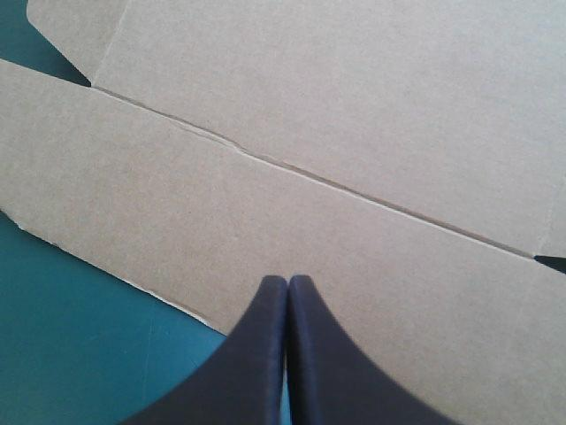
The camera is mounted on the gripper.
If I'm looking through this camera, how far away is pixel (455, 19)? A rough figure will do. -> About 32 cm.
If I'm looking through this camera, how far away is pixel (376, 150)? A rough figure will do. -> About 27 cm.
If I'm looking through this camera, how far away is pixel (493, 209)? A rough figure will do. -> About 25 cm.
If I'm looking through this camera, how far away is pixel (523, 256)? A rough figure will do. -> About 24 cm.
